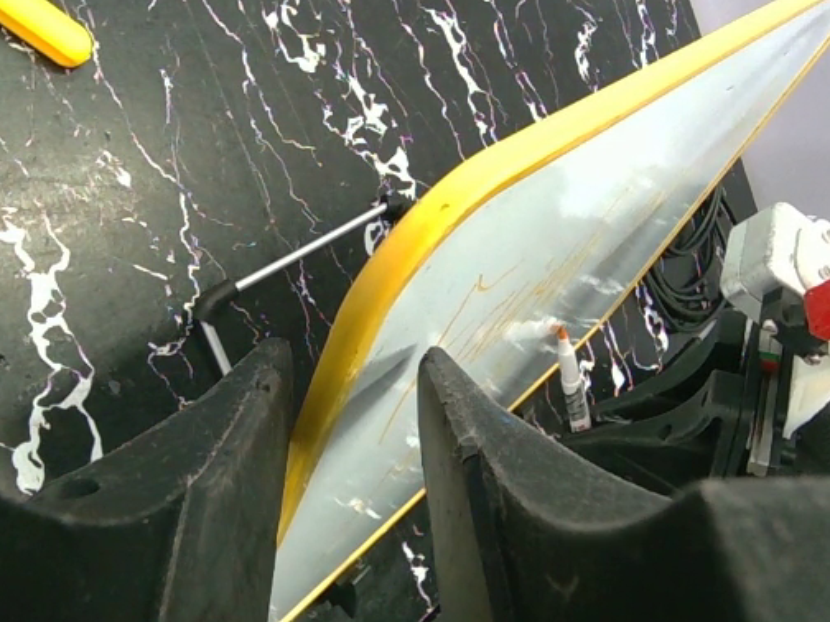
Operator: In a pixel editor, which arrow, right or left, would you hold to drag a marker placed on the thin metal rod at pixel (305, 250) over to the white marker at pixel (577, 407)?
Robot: Right.
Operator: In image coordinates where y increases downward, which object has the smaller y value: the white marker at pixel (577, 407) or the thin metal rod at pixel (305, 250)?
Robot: The thin metal rod.
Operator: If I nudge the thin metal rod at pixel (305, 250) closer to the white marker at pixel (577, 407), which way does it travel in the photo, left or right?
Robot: Right.
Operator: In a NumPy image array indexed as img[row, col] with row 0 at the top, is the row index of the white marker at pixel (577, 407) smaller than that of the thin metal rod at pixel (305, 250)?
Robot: No.
